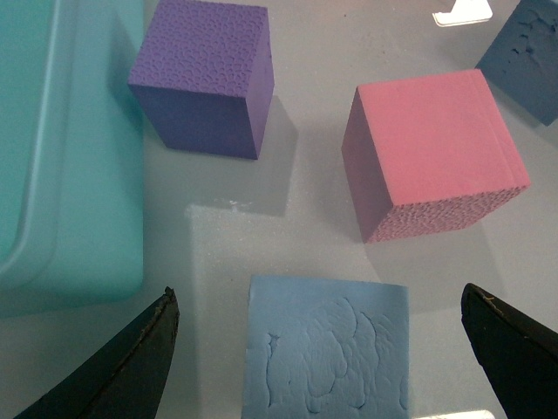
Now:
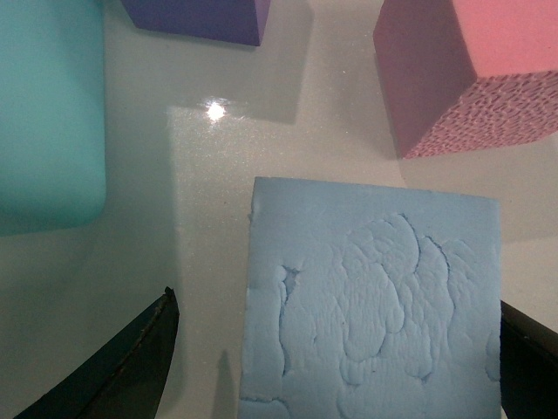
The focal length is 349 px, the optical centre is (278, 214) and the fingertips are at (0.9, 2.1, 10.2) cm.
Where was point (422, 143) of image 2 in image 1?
[375, 235]
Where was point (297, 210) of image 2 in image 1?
[278, 297]
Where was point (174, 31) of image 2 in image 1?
[194, 150]
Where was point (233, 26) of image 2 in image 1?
[236, 146]
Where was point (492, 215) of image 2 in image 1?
[404, 297]
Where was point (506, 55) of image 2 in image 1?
[412, 190]
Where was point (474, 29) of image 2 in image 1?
[391, 173]
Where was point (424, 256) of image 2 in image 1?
[359, 326]
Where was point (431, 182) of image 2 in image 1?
[387, 259]
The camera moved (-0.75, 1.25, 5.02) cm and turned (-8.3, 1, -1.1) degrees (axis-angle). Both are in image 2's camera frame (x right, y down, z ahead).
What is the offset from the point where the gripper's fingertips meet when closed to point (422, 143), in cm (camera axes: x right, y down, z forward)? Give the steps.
Match in image 1: (375, 235)
Lens distortion: small
Without the rotation = (375, 235) rotated by (8.3, -1, 1.1) degrees = (369, 186)
Disparity in x = 369 - 422 = -53 px
Pixels from centre = 369 - 278 = 91 px
Depth = (focal length · move right - pixels from centre · move ahead) / disparity = (349 · (-0.75) - 91 · 5.02) / (-53) = (-261.75 - 456.82) / (-53) = -718.57 / (-53) = 13.6 cm
Right of the camera = (x - centre x) · depth / focal length = (422 - 278) · 13.6 / 349 = 5.6 cm
Down from the camera = (y - centre y) · depth / focal length = (143 - 214) · 13.6 / 349 = -2.8 cm
From the fingertips = (right, down, depth) - fingertips = (5.6, -2.8, 13.6) - (0.9, 2.1, 10.2) = (4.7, -4.9, 3.4) cm
If I closed now, would that point be between the fingertips? no
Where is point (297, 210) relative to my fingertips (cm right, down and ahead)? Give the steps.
Match in image 1: (278, 297)
Lens distortion: small
Without the rotation = (278, 297) rotated by (8.3, -1, 1.1) degrees = (271, 245)
Disparity in y = 245 - 210 = 35 px
Pixels from centre = 245 - 214 = 31 px
Depth = (focal length · move down - pixels from centre · move ahead) / disparity = (349 · 1.25 - 31 · 5.02) / 35 = (436.25 - 155.62) / 35 = 280.63 / 35 = 8.0 cm
Right of the camera = (x - centre x) · depth / focal length = (297 - 278) · 8.0 / 349 = 0.4 cm
Down from the camera = (y - centre y) · depth / focal length = (210 - 214) · 8.0 / 349 = -0.1 cm
From the fingertips = (right, down, depth) - fingertips = (0.4, -0.1, 8.0) - (0.9, 2.1, 10.2) = (-0.5, -2.2, -2.2) cm
If I closed now, would that point be between the fingertips? no
